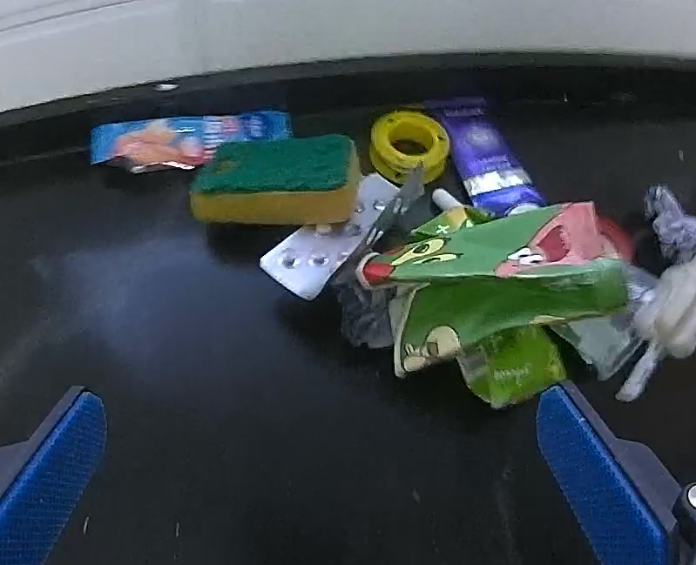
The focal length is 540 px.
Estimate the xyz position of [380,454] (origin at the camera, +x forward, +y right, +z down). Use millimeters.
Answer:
(283, 18, 95)

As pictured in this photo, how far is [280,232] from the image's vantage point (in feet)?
1.141

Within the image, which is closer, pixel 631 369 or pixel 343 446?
pixel 343 446

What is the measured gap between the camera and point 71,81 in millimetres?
337

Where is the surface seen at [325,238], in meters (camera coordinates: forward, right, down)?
(0.313, -0.013, -0.026)

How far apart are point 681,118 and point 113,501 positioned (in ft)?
1.852

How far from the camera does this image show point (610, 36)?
395 mm

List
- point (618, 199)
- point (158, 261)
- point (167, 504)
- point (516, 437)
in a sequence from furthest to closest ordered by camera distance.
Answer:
point (618, 199), point (158, 261), point (516, 437), point (167, 504)

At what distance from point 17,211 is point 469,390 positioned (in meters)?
0.339

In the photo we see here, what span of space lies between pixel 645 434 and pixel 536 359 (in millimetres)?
104

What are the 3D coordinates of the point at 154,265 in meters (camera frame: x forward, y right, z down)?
(0.330, -0.124, -0.010)

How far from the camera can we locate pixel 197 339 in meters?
0.309

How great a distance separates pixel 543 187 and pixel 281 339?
222 mm

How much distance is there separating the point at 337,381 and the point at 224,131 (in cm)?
19.7

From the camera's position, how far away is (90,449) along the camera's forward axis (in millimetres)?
106

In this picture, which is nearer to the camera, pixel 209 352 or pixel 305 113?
pixel 209 352

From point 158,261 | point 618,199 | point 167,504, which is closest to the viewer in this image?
point 167,504

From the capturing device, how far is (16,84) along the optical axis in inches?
12.68

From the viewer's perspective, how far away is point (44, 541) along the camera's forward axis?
0.080 metres

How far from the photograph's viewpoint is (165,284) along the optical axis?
0.325 metres

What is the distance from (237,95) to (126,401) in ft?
0.750

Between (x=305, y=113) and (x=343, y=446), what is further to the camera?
(x=305, y=113)

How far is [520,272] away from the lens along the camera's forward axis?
233mm
